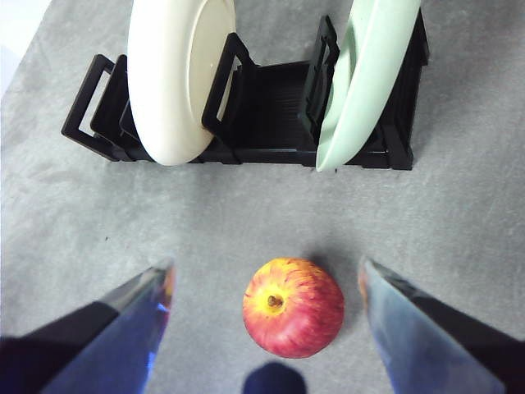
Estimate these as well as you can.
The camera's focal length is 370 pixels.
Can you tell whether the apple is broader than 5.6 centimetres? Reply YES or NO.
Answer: YES.
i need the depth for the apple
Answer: Roughly 25.3 centimetres.
